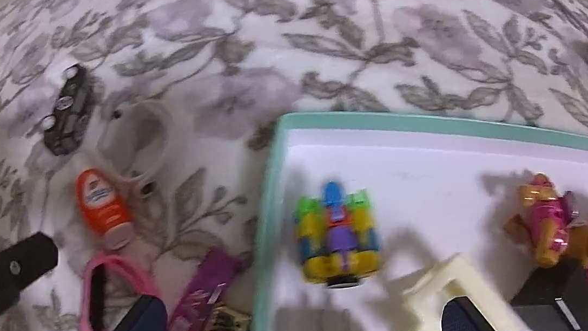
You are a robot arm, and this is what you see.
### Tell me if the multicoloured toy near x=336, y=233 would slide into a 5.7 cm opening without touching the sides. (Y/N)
Y

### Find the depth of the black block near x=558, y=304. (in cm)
11.4 cm

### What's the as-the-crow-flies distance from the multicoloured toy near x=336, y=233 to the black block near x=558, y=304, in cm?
11.2 cm

